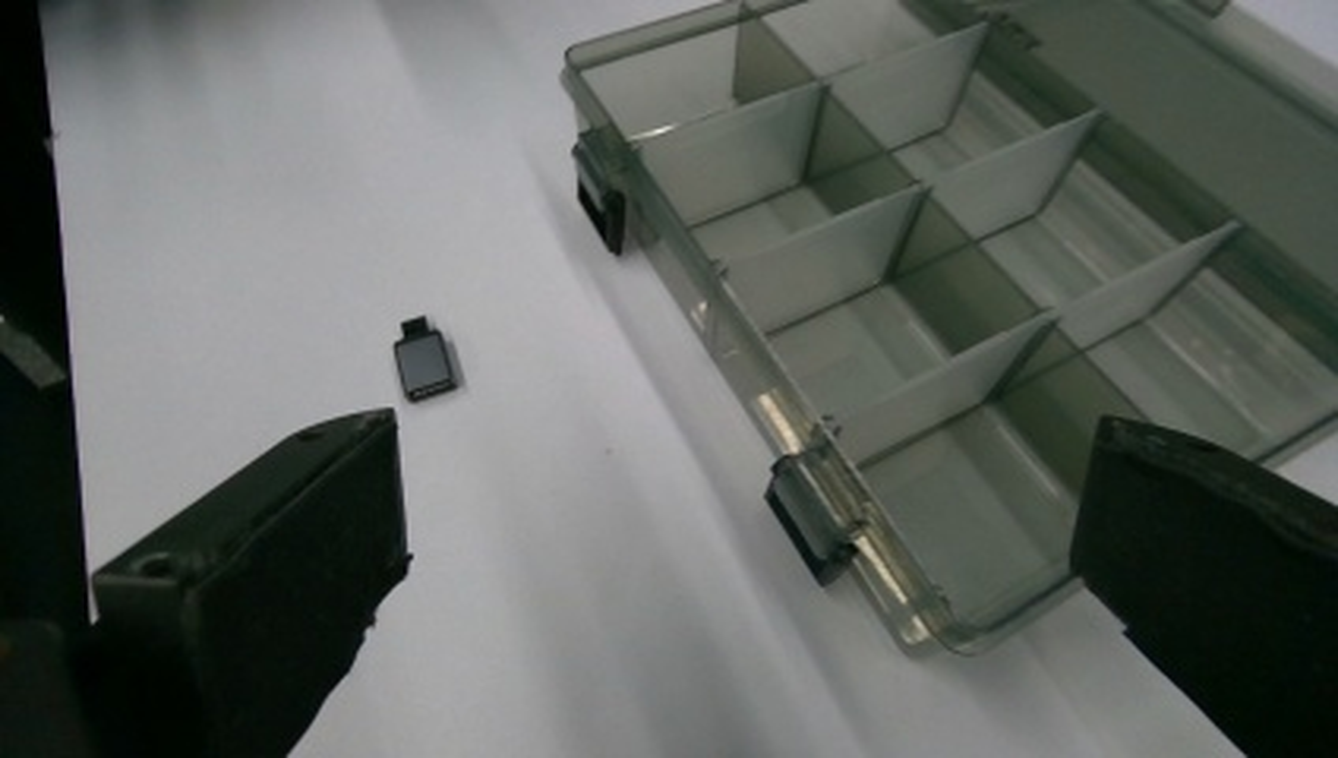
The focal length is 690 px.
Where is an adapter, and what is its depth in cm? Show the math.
Location: (424, 364)
Endpoints: (395, 365), (450, 350)
Apparent span = √((450 - 395)² + (365 - 350)²) = 57 px
True span ≈ 1.6 cm
Depth = focal length · true span / apparent span = 690 · 1.6 / 57 = 19.4 cm
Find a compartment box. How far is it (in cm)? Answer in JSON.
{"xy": [948, 298], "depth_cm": 19.0}
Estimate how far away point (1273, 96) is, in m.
0.26
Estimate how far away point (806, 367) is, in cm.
19.9
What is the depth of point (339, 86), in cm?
26.6
